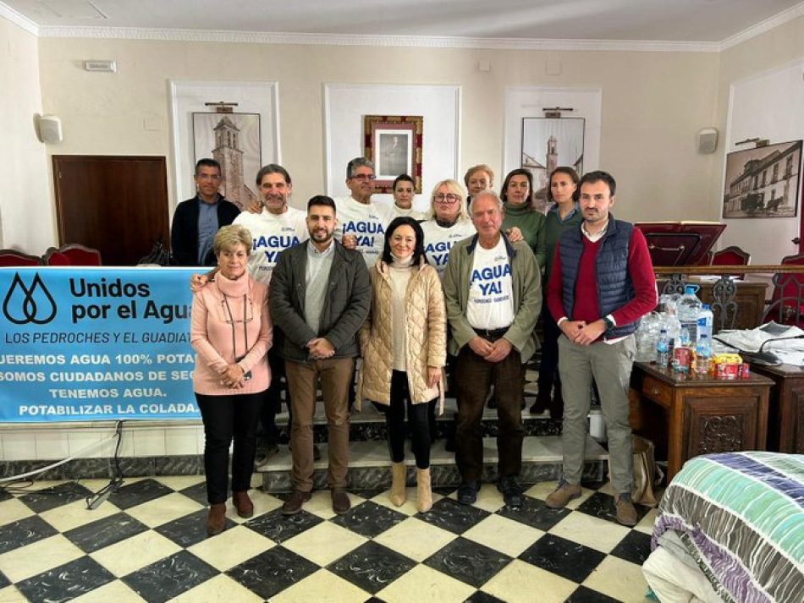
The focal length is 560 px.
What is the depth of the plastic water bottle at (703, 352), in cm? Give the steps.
Edges: (703, 331), (703, 374)
Real size ≈ 20.6 cm
Apparent size = 374 − 331 = 43 px
Distance from the camera = focal length × real size ÷ apparent size = 560 × 20.6 ÷ 43 = 268.3 cm
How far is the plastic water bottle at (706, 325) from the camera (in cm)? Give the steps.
Edges: (706, 304), (705, 341)
Real size ≈ 19.7 cm
Apparent size = √((706 − 705)² + (341 − 304)²) = 37 px
Distance from the camera = focal length × real size ÷ apparent size = 560 × 19.7 ÷ 37 = 298.2 cm
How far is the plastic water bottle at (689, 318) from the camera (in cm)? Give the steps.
Edges: (697, 286), (690, 342)
Real size ≈ 31.3 cm
Apparent size = √((697 − 690)² + (342 − 286)²) = 56 px
Distance from the camera = focal length × real size ÷ apparent size = 560 × 31.3 ÷ 56 = 313.0 cm
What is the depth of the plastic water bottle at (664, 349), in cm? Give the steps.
Edges: (664, 328), (662, 366)
Real size ≈ 19.3 cm
Apparent size = √((664 − 662)² + (366 − 328)²) = 38 px
Distance from the camera = focal length × real size ÷ apparent size = 560 × 19.3 ÷ 38 = 284.4 cm
